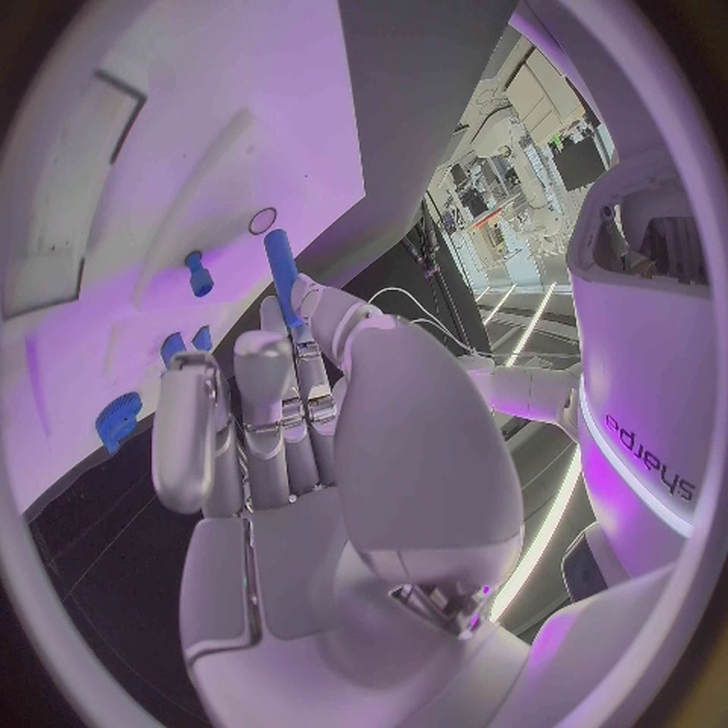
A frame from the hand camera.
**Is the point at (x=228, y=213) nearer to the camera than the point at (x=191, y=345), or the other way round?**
the point at (x=228, y=213)

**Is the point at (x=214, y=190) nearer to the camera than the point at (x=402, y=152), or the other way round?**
the point at (x=214, y=190)

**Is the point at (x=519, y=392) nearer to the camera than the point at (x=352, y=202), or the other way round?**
the point at (x=352, y=202)

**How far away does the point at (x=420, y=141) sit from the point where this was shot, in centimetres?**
15.9cm

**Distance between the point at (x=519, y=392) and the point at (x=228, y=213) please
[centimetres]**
50.8cm

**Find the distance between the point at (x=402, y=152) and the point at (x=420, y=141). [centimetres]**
2.4cm

